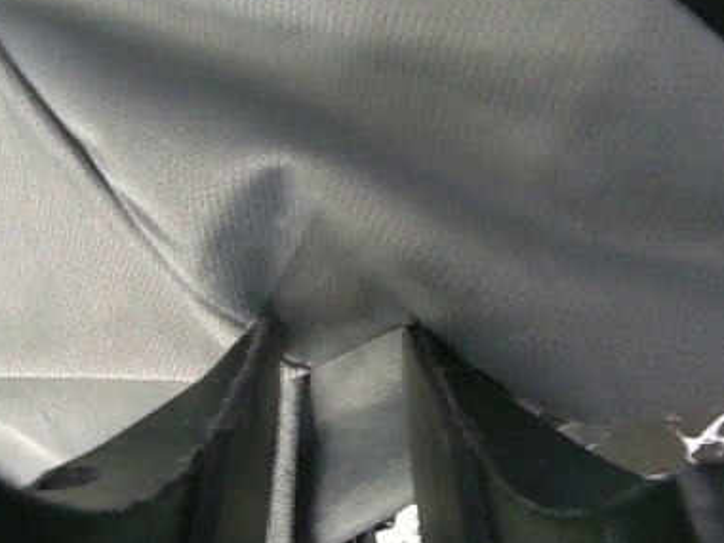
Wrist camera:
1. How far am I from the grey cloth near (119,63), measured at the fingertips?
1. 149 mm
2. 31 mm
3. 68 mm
3.
